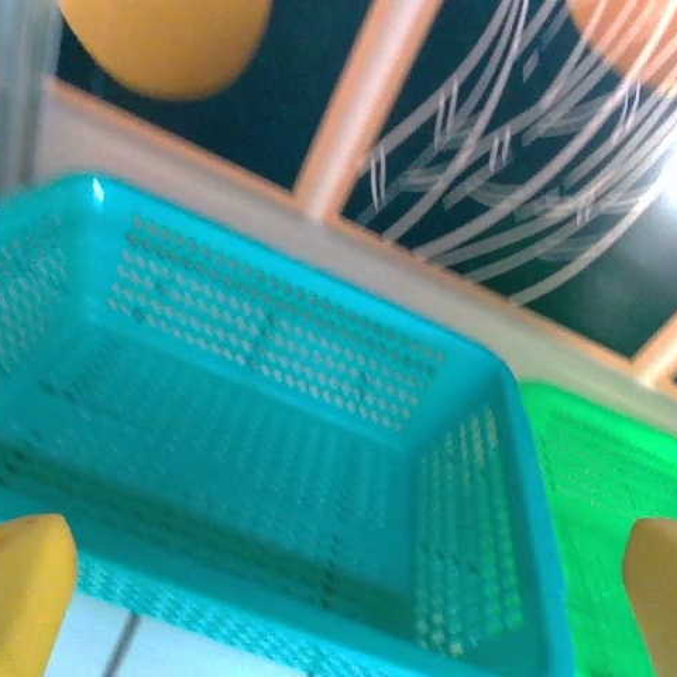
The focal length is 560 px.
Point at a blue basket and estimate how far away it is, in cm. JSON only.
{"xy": [291, 471], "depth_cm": 39.6}
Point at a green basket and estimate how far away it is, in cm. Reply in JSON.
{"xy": [614, 471], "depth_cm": 52.8}
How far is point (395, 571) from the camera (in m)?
0.36
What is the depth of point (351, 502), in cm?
39.7
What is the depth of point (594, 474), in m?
0.52
